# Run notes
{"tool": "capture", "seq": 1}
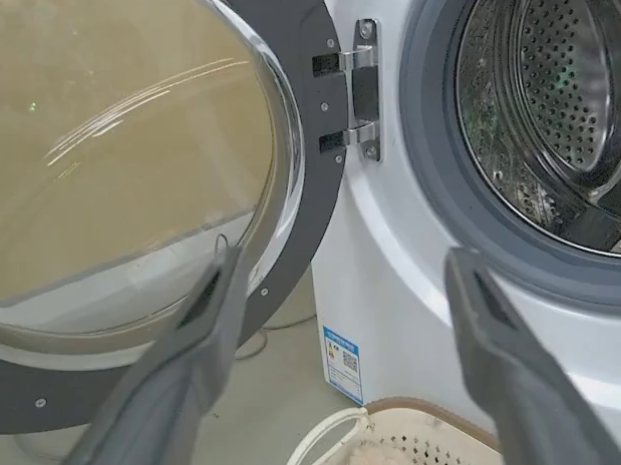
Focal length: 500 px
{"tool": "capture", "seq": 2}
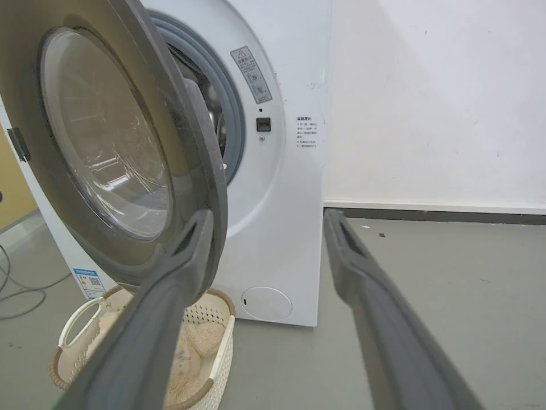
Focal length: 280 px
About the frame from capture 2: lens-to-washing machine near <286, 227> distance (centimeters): 50.9
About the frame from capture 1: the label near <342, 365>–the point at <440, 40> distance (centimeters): 45.6
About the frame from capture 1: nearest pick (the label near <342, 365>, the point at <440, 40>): point at <440, 40>
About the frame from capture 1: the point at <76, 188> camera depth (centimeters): 38.8
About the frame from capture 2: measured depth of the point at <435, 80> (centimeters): 80.2
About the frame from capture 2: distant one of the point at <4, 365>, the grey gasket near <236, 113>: point at <4, 365>
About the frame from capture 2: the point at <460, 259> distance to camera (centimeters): 84.9
